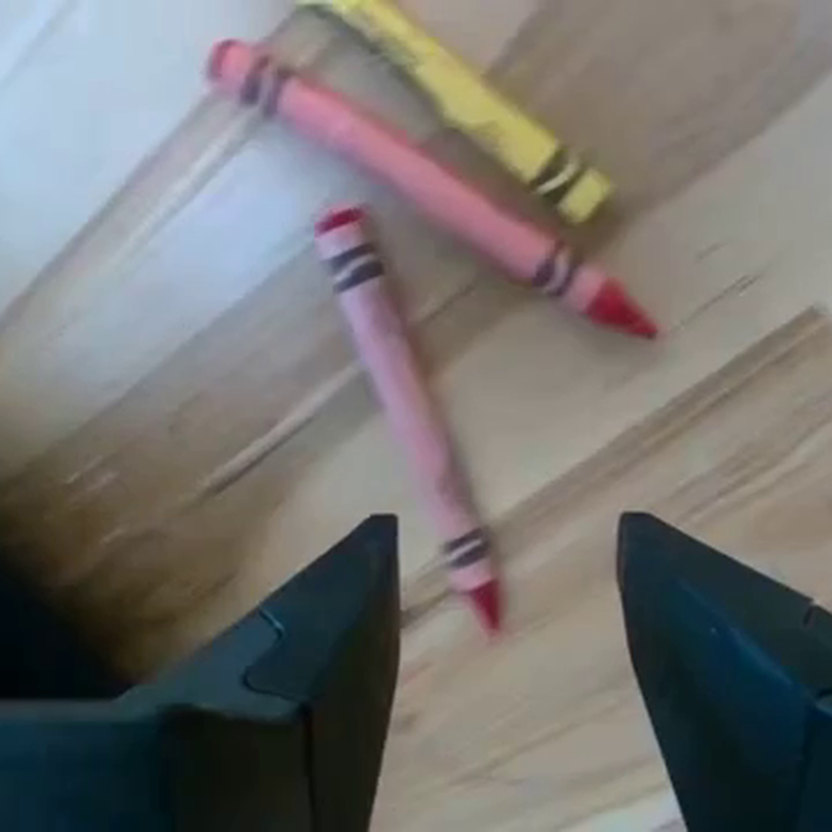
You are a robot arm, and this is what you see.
### To come at the pink-red crayon at (250, 77) from its side facing the gripper, should you approach it from its right or left, in the camera's view?
Right

### In which direction, left or right, would the pink-red crayon at (250, 77) travel across the frame if it were brought toward the middle?
Right

